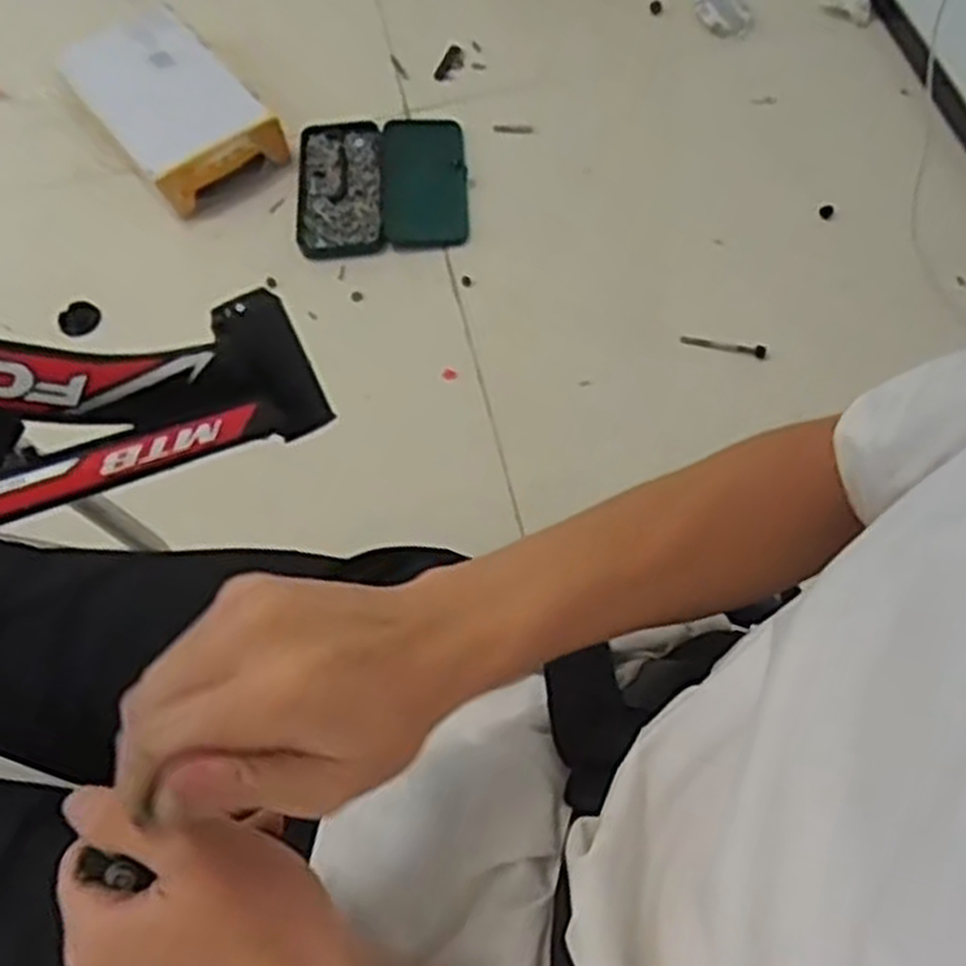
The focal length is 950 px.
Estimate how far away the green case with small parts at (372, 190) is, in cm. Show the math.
Edges: (297, 190), (468, 190)
Real size: about 25.3 cm
Size in pixels = 468 - 297 = 171 px
Depth = focal length * real size / size in pixels = 950 * 25.3 / 171 = 140.6 cm
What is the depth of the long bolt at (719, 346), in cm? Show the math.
Edges: (681, 342), (767, 353)
Real size: about 11.8 cm
Size in pixels = sqrt((767 - 681)^2 + (353 - 342)^2) = 87 px
Depth = focal length * real size / size in pixels = 950 * 11.8 / 87 = 128.9 cm
